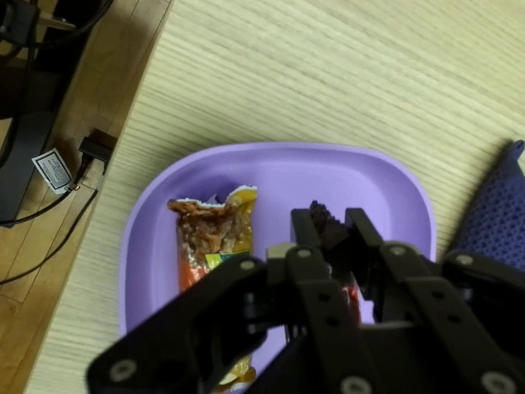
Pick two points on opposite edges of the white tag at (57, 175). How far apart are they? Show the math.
Real span ~ 9.2 cm
Opposite edges: (43, 153), (67, 190)
Span in pixels = sqrt((67 - 43)**2 + (190 - 153)**2) = 44 px
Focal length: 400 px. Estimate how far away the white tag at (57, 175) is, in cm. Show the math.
Distance = focal length * real span / span in pixels = 400 * 9.2 / 44 = 83.6 cm
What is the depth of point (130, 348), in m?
0.089
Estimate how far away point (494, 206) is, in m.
0.256
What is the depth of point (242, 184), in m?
0.237
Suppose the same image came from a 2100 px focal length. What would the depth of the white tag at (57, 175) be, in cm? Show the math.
Distance = focal length * real span / span in pixels = 2100 * 9.2 / 44 = 439.1 cm
